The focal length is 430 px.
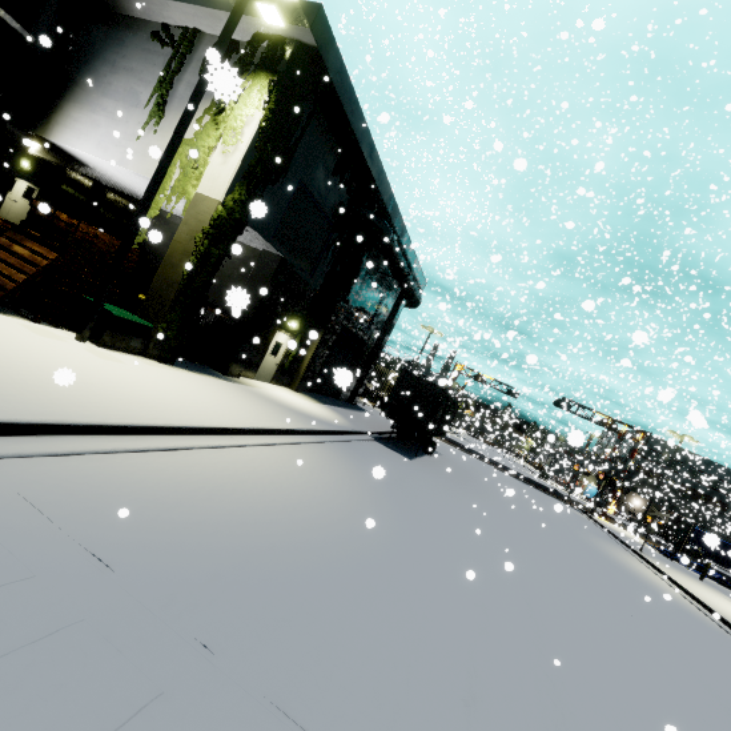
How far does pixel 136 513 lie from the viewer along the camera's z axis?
15.3 feet

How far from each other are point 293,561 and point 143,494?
2049 mm

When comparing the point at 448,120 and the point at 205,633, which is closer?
the point at 205,633

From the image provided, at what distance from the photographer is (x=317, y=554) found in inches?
231

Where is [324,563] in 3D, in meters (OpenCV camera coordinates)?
(-0.57, 2.69, 5.65)

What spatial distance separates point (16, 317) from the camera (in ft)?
33.5

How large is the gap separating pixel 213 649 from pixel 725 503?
9255 centimetres

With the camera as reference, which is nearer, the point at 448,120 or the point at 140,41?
the point at 448,120

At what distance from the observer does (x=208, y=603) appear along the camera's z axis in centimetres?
383

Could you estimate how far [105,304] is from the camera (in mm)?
11376

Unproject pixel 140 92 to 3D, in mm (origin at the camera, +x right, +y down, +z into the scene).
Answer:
(-7484, -9001, 14226)

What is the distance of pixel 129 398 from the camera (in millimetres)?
7714

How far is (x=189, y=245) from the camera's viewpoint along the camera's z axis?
12.1m

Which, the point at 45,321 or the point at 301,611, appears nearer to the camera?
the point at 301,611

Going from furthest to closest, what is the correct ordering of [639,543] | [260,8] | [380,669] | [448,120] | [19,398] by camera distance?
[639,543] > [260,8] > [448,120] > [19,398] > [380,669]

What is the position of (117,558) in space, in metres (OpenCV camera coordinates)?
(-2.29, 1.79, 3.82)

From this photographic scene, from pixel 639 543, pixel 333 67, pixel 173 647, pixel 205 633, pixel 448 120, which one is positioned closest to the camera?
pixel 173 647

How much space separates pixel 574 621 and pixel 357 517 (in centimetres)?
475

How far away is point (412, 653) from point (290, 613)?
4.85ft

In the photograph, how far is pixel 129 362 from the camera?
1050cm

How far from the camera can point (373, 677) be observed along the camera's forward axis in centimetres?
393

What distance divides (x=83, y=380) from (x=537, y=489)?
41.2 meters

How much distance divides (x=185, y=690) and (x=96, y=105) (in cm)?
1810
